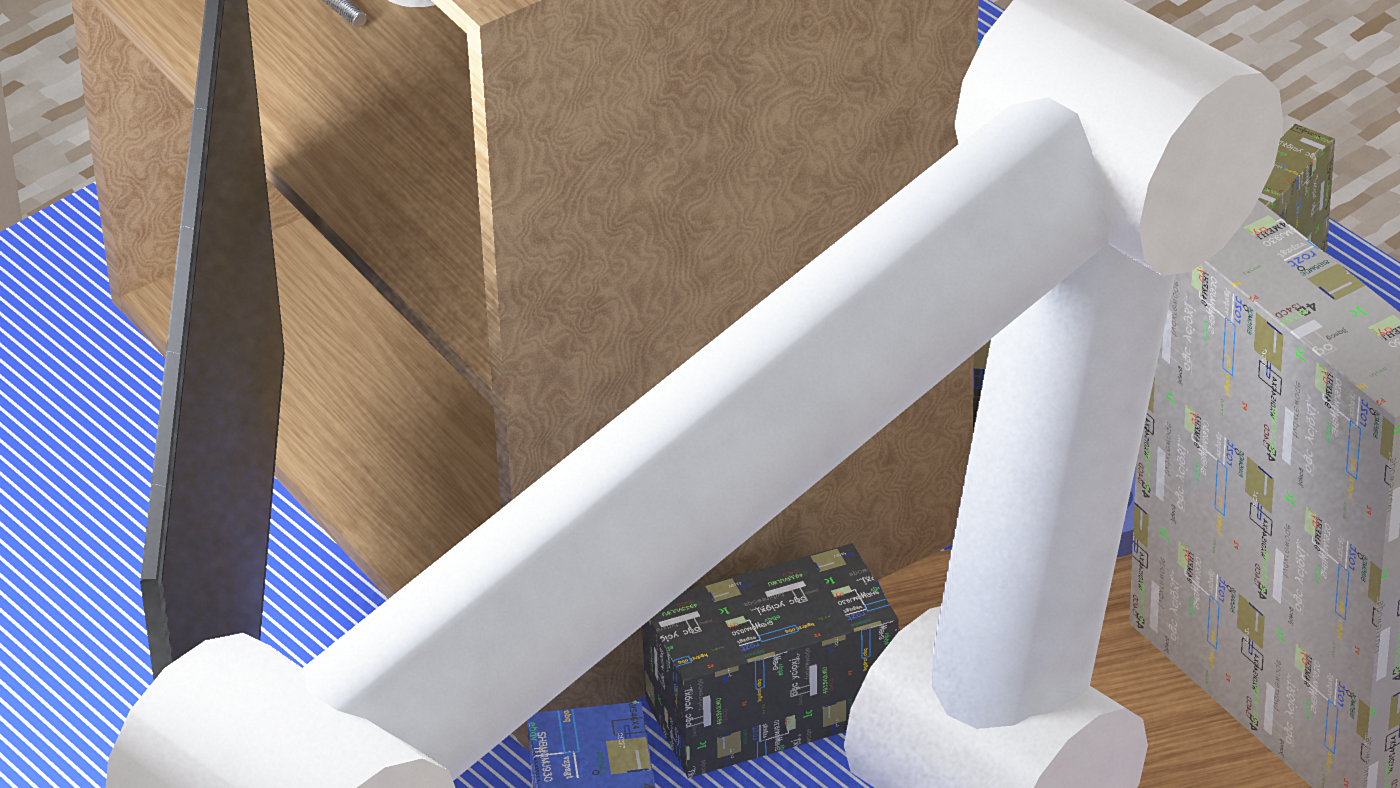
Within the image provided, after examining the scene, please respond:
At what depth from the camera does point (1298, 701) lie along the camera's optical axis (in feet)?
8.982

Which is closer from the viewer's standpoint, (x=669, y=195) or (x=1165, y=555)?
(x=669, y=195)

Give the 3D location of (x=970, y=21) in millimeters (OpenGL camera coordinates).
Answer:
(143, 197, -2674)

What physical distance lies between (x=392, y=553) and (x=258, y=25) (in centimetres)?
31.1

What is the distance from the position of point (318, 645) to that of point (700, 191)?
40.9cm

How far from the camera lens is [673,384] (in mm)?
2310

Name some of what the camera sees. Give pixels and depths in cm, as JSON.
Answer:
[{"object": "box", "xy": [764, 658], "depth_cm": 274.4}]

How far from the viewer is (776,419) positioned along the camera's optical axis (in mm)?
2297

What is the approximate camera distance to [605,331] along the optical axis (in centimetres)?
264.4

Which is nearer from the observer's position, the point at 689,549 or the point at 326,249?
the point at 689,549

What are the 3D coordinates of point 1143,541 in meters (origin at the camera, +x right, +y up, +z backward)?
(0.246, -0.082, -2.811)

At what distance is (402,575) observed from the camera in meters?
2.892

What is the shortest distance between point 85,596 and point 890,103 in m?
0.575

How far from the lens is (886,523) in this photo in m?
2.871

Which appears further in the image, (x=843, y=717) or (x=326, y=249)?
(x=326, y=249)

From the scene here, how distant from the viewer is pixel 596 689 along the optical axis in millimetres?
2804

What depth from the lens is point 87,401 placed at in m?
3.031

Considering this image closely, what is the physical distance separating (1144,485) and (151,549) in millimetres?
724
